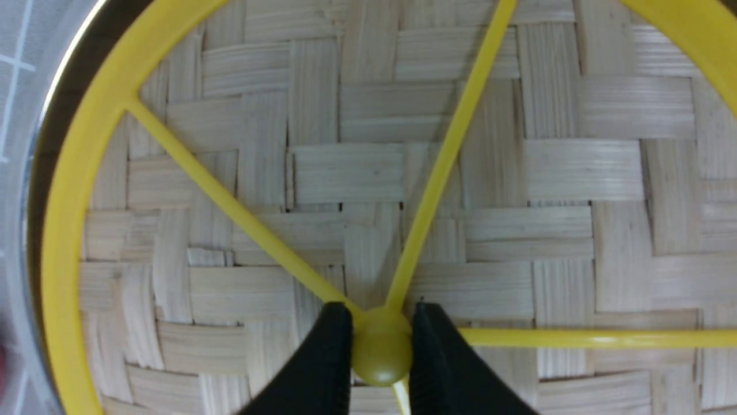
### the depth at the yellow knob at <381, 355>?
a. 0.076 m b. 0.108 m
b. 0.108 m

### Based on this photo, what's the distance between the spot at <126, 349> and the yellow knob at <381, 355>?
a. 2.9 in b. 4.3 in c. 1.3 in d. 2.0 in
a. 2.9 in

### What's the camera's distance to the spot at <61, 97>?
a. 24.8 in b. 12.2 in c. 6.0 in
c. 6.0 in

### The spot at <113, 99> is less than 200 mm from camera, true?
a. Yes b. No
a. Yes

